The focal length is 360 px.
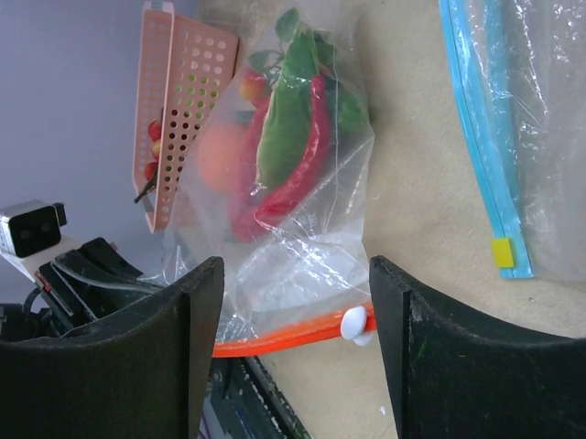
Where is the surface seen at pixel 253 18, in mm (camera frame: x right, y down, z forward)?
(-54, -240, 416)

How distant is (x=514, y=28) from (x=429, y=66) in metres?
0.054

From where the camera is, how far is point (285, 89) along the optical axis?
9.57 inches

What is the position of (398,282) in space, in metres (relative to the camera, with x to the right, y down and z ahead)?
(0.030, 0.018, 0.110)

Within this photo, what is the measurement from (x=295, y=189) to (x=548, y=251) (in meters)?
0.159

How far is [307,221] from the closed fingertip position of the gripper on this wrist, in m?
0.117

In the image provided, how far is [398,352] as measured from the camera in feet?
0.353

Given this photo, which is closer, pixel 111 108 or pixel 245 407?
pixel 245 407

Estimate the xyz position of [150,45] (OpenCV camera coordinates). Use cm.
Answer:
(-22.9, -27.6, 54.8)

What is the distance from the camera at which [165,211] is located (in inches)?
19.92

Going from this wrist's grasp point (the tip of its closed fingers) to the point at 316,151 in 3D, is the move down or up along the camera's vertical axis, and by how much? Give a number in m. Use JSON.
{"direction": "up", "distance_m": 0.066}

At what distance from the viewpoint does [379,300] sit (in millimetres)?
133

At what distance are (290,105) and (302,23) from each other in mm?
61

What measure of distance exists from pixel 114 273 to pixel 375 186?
243 millimetres

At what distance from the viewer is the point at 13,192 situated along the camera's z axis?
1.988 feet

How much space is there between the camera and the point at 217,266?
135 mm

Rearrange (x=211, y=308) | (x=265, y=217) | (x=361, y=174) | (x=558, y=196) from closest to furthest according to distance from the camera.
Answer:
(x=211, y=308), (x=558, y=196), (x=361, y=174), (x=265, y=217)

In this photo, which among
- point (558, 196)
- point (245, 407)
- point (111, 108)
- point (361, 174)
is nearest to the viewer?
point (558, 196)

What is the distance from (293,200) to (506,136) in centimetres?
14.5

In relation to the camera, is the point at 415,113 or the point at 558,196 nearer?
the point at 558,196

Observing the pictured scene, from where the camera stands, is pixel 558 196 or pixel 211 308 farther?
pixel 558 196

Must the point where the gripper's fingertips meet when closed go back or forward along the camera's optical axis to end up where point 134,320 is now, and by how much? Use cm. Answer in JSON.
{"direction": "back", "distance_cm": 6.9}

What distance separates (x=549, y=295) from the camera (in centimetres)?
16.6

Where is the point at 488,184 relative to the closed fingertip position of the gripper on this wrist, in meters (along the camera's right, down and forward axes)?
(0.093, -0.035, 0.023)

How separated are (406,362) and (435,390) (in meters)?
0.022

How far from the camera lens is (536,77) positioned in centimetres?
16.8

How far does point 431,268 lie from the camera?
0.720 feet
